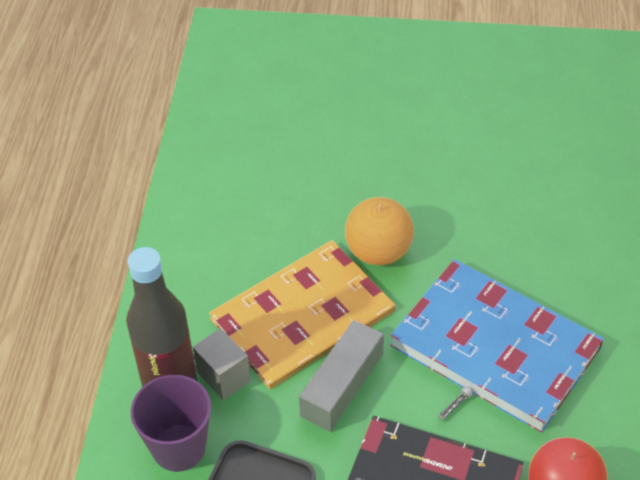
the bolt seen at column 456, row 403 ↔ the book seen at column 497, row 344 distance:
0.08 metres.
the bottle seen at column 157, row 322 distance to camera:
1.21 metres.
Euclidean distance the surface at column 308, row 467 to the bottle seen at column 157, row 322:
0.22 metres.
